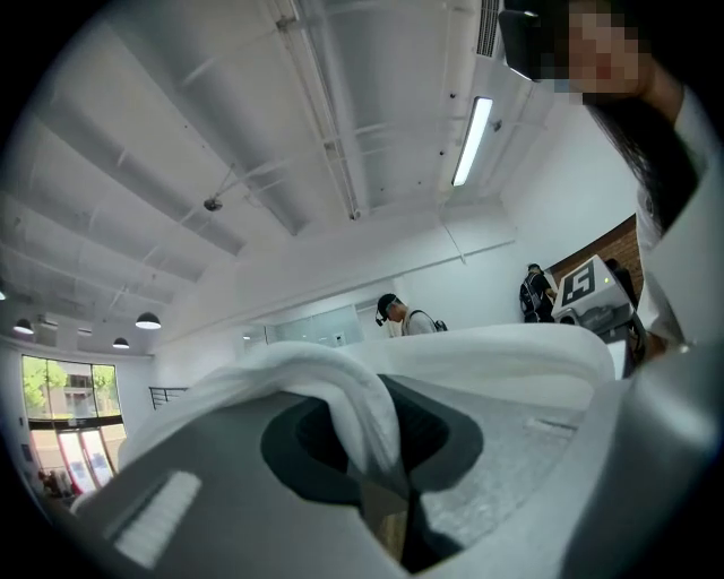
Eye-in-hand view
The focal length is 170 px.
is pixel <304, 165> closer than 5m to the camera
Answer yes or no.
Yes
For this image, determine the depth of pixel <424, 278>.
2.66m, roughly.
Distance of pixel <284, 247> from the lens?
Looks like 3.08m.
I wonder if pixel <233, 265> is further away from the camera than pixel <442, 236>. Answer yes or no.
Yes
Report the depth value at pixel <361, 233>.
2.91m.
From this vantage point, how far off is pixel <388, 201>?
Approximately 2.87m.
